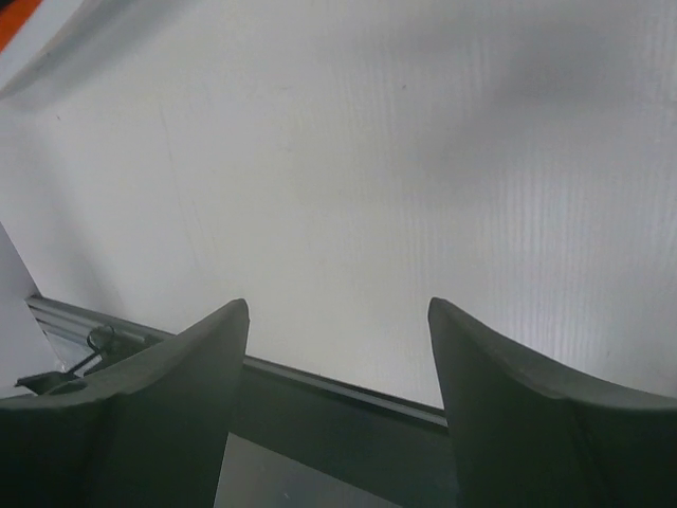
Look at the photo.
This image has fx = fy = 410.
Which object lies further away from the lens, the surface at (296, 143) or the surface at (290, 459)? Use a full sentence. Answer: In terms of distance to the camera, between the surface at (296, 143) and the surface at (290, 459) the larger belongs to the surface at (290, 459).
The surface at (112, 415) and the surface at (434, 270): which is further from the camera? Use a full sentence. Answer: Of the surface at (112, 415) and the surface at (434, 270), the more remote from the camera is the surface at (434, 270).
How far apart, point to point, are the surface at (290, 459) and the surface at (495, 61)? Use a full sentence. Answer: Measured point to point, the surface at (290, 459) and the surface at (495, 61) are 492 millimetres apart.
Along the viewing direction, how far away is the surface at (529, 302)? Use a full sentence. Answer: As far as I can tell, the surface at (529, 302) is 263 millimetres from the camera.
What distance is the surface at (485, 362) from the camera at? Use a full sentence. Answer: In camera coordinates, the surface at (485, 362) has a depth of 88 millimetres.
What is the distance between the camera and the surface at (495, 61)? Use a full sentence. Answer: In camera coordinates, the surface at (495, 61) has a depth of 211 millimetres.
